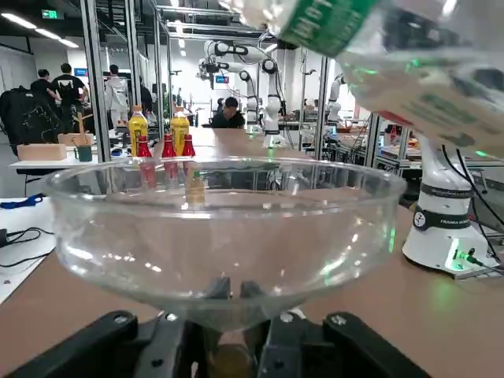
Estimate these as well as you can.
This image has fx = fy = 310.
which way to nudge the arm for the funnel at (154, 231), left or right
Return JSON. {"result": "left"}
